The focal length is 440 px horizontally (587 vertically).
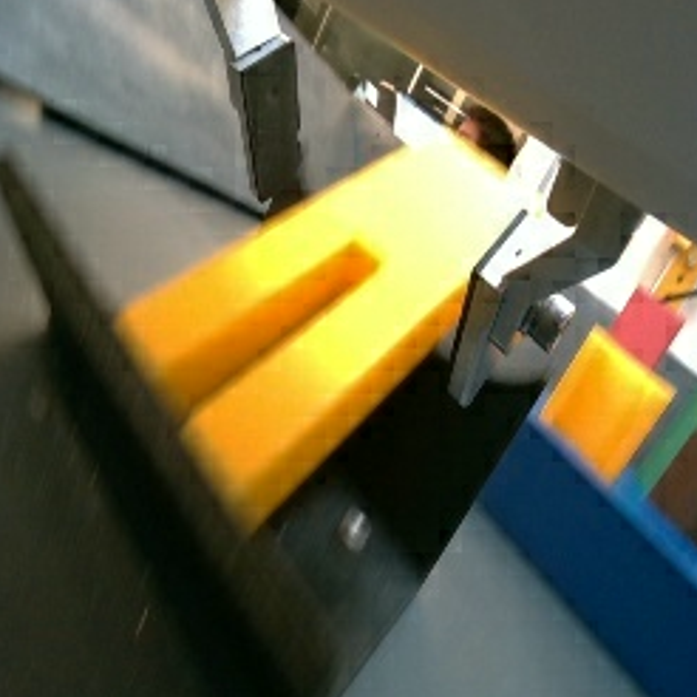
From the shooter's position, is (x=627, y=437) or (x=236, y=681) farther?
(x=627, y=437)

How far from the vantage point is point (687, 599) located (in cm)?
21.1

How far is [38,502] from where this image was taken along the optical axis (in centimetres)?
9.4

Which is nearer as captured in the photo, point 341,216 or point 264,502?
point 264,502

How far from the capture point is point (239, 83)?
0.137 metres

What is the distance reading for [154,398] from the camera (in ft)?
0.257

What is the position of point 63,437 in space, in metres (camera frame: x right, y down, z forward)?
(-0.072, 0.017, 0.110)

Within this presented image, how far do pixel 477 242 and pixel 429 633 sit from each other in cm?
10.1

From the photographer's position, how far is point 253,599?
0.064 meters

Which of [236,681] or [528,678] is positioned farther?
[528,678]

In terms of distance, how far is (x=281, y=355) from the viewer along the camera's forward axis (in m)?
0.115

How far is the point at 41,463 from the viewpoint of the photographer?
10.1 centimetres

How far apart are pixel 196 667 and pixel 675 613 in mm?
230

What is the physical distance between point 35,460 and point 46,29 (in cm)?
25.4

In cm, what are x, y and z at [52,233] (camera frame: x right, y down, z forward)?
(-6.5, -1.9, 9.5)

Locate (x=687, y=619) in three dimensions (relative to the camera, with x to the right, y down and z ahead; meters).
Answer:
(0.160, 0.096, 0.211)

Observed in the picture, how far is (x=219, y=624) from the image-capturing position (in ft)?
0.321

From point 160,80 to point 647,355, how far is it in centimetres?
42.3

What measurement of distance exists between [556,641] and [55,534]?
203 mm

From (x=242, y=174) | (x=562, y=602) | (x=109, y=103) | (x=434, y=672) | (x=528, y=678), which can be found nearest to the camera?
(x=434, y=672)

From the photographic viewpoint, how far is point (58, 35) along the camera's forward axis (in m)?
0.267

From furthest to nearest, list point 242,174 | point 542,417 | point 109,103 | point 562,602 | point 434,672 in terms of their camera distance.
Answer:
point 242,174
point 109,103
point 542,417
point 562,602
point 434,672

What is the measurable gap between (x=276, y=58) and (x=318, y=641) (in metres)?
0.128
